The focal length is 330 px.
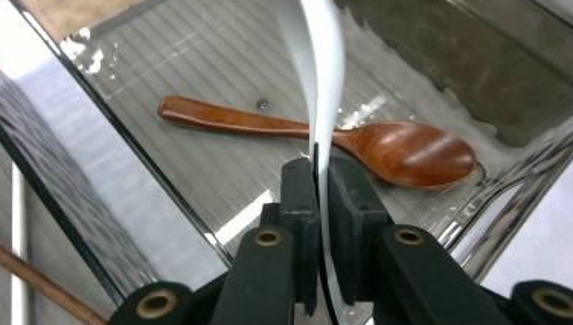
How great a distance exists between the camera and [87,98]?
0.208 meters

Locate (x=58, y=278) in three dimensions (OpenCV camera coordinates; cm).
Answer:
(-11.3, 5.8, 16.5)

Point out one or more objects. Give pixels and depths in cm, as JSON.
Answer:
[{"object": "wooden spoon", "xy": [349, 141], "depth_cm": 18.9}, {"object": "white spoon", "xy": [319, 70], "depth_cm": 8.4}]

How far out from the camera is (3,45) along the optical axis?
22.1 cm

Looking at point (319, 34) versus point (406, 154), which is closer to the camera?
point (319, 34)

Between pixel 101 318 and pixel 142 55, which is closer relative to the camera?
pixel 101 318

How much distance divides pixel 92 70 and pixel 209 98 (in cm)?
8.0

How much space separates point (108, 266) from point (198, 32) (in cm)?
18.2

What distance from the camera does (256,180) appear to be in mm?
191

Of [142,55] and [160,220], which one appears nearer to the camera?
[160,220]

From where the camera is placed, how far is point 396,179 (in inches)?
7.09

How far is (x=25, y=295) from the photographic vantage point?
0.513 ft

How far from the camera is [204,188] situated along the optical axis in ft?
0.615

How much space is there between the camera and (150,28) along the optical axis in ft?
0.768

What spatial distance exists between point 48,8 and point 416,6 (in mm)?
225

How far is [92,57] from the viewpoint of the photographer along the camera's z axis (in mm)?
221

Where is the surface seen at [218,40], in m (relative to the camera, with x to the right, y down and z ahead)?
(-0.048, -0.086, 0.233)

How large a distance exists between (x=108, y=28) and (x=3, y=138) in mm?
148
